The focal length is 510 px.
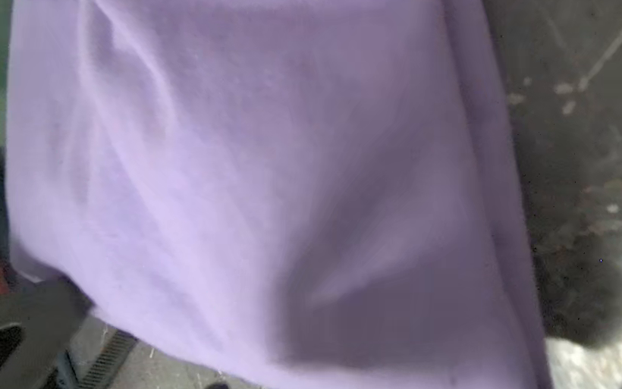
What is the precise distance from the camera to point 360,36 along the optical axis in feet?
0.286

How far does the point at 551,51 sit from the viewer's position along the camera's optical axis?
0.080m

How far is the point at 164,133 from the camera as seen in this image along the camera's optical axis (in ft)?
0.348

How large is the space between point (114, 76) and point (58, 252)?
0.092 meters

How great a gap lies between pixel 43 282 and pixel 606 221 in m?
0.184

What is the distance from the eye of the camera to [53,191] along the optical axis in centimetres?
18.5

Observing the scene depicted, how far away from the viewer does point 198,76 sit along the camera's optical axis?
98 mm

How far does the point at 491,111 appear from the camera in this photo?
90mm

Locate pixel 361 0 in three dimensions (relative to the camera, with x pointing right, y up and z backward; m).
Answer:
(0.009, 0.032, -0.086)

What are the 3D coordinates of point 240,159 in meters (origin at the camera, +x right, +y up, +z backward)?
(-0.012, 0.006, -0.097)

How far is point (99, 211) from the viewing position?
16.4cm

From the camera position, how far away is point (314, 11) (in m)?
0.089

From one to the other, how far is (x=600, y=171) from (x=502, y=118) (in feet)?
0.065

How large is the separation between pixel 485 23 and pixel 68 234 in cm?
14.5

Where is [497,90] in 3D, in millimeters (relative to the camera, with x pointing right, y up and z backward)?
(35, 18, -90)

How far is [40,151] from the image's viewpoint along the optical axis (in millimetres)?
190

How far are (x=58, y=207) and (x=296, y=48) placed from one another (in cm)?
12.1
